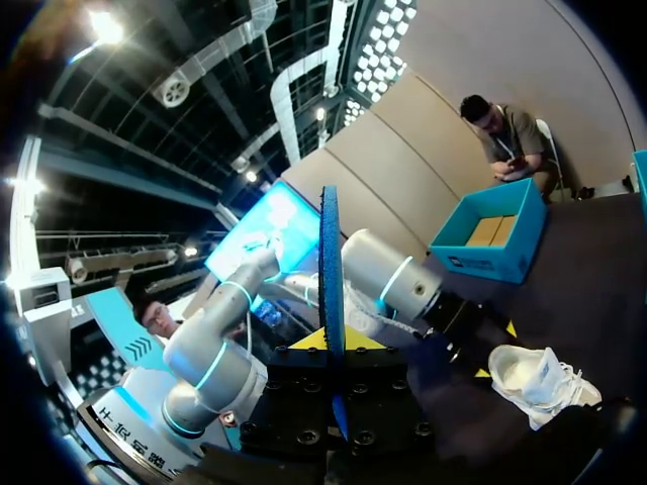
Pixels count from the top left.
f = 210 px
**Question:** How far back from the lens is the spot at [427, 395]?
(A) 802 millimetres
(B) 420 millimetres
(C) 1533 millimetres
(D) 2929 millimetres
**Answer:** (B) 420 millimetres

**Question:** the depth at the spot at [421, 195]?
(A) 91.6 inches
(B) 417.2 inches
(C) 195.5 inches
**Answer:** (A) 91.6 inches

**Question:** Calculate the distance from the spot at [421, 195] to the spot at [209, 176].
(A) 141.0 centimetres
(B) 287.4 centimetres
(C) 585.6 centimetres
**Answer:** (C) 585.6 centimetres

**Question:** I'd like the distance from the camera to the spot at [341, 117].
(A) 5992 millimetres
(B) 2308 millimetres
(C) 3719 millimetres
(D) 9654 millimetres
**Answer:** (A) 5992 millimetres

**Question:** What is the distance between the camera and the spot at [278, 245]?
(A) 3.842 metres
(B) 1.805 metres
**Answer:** (B) 1.805 metres

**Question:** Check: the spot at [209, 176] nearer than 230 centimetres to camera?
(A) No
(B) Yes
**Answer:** (A) No

